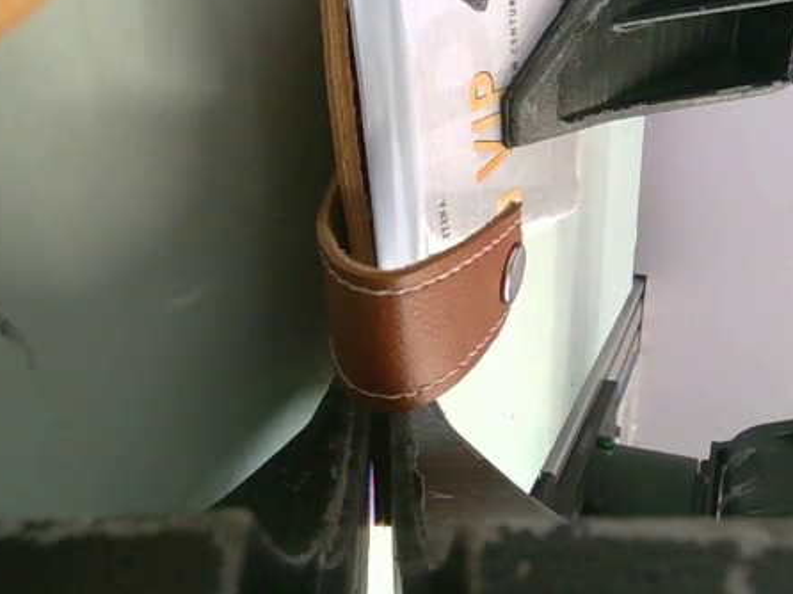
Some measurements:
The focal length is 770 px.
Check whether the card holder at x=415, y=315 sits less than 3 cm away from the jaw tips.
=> No.
